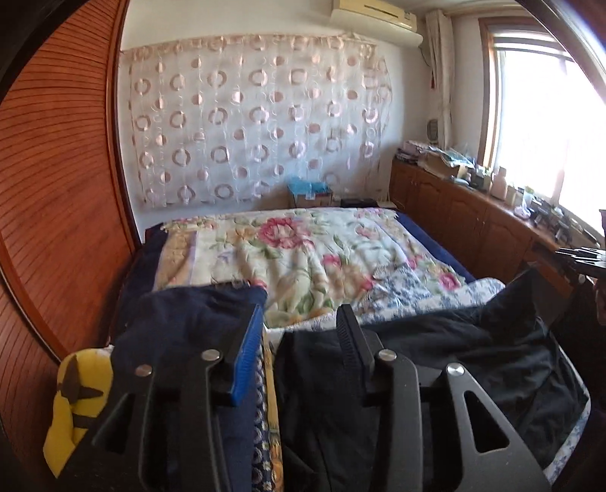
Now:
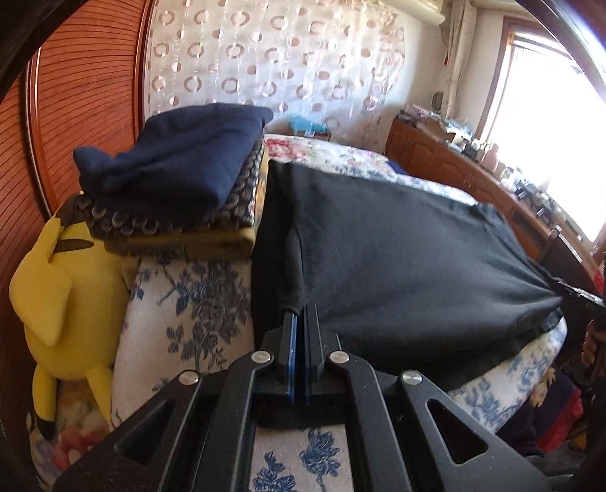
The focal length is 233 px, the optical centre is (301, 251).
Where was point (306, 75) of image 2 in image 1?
[297, 131]
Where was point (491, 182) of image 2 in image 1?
[505, 214]
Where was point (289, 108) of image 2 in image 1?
[285, 170]
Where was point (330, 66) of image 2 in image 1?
[319, 117]
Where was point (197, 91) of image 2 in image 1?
[187, 164]
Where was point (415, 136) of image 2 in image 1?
[418, 175]
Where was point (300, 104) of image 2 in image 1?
[295, 163]
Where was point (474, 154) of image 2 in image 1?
[480, 182]
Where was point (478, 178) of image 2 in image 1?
[491, 213]
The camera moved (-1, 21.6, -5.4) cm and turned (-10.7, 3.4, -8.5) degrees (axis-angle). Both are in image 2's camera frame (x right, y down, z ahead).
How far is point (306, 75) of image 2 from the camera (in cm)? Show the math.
Match in image 1: (297, 131)
Lens distortion: too large to triangulate
Depth ≈ 156.3 cm
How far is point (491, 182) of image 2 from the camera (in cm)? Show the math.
Match in image 1: (505, 214)
Lens distortion: too large to triangulate
Depth ≈ 106.2 cm
